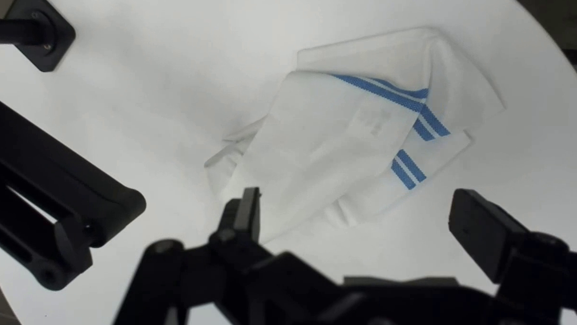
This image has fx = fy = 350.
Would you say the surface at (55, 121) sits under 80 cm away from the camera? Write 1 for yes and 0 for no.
1

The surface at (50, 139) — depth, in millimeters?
The z-distance from the camera to the surface at (50, 139) is 282 mm.

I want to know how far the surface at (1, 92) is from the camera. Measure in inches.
From the lens, the surface at (1, 92) is about 19.8 in away.

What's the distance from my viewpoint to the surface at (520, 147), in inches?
The range from the camera to the surface at (520, 147) is 15.0 in.

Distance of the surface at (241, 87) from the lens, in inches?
The distance between the lens and the surface at (241, 87) is 17.0 in.

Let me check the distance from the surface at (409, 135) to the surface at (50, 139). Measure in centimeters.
The straight-line distance between the surface at (409, 135) and the surface at (50, 139) is 33.9 cm.

